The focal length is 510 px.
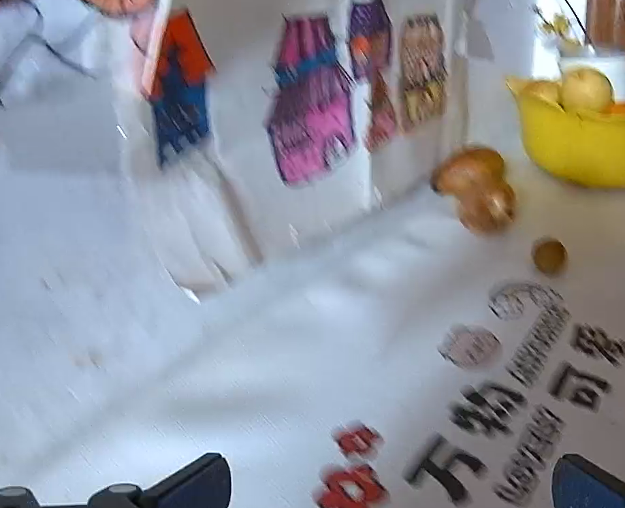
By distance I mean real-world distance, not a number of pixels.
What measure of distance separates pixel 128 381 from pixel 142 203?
100 millimetres

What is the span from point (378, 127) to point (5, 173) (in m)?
0.266

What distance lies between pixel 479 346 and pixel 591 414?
81mm

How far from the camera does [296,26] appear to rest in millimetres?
291

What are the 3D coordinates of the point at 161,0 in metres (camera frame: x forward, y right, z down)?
(0.217, -0.077, -0.125)

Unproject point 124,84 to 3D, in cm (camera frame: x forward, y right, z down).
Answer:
(22.6, -9.3, -8.5)

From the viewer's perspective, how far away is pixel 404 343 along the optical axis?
29.7 centimetres

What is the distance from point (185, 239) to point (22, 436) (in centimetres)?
13.7

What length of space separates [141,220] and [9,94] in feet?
0.323

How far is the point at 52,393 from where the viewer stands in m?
0.233

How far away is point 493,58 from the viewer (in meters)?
0.519

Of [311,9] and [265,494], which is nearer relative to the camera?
[265,494]

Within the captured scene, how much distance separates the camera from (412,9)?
1.234 feet

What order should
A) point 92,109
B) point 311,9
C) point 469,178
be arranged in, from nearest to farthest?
point 92,109 < point 311,9 < point 469,178

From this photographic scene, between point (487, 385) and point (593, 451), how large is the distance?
71mm

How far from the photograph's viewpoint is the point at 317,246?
1.228 feet

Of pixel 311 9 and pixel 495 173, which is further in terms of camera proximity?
pixel 495 173

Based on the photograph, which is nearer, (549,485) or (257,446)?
(549,485)

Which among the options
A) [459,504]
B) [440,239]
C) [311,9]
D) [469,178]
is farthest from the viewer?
[469,178]

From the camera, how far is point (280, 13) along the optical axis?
0.278 meters

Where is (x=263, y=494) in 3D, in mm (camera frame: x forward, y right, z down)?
(211, -25, 108)

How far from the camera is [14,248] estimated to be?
0.206m

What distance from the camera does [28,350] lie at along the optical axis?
0.723 feet
